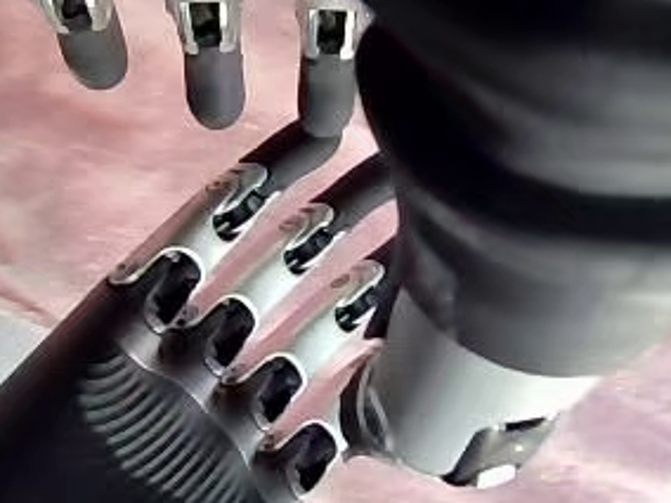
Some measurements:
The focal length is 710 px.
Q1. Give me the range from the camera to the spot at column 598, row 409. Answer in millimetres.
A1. Somewhere near 260 millimetres.

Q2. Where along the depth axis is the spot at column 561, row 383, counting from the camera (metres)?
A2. Roughly 0.11 metres from the viewpoint.

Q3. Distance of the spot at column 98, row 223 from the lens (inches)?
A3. 12 inches, roughly.

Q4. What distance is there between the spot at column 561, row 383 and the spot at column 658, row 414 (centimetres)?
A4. That's roughly 16 centimetres.

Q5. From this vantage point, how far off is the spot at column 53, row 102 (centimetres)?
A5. It's 28 centimetres away.

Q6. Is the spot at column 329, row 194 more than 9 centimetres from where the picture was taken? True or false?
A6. true

